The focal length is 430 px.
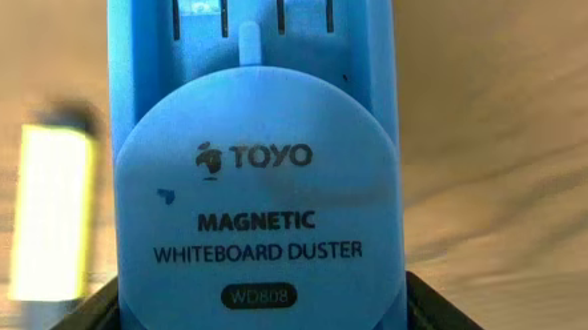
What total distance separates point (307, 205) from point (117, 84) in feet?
0.130

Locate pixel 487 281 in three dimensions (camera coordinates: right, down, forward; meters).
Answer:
(0.093, 0.056, 0.214)

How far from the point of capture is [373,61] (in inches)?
3.02

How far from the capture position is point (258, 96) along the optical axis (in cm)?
6.9

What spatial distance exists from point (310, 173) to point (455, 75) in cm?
17.2

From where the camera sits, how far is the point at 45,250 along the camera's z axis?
0.618 feet

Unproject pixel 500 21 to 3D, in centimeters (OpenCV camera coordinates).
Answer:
(10.4, -7.2, 21.8)

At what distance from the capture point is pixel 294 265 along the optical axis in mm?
69

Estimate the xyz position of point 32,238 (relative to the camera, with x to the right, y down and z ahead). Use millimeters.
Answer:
(-117, 33, 188)

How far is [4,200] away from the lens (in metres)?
0.202

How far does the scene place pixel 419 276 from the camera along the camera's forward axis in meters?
0.213

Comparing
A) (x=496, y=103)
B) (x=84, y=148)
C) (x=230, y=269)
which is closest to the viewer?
(x=230, y=269)

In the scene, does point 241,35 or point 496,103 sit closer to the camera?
point 241,35

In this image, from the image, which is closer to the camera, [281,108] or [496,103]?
[281,108]

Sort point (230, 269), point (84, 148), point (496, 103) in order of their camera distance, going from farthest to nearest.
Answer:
point (496, 103) > point (84, 148) > point (230, 269)

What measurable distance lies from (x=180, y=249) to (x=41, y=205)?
15.4 centimetres

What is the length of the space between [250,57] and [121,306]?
4.9 centimetres

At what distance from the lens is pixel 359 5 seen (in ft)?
0.256

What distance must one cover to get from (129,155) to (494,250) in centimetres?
19.6

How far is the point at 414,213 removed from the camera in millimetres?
213

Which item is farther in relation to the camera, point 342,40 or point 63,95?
point 63,95

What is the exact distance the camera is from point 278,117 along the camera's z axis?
0.226ft
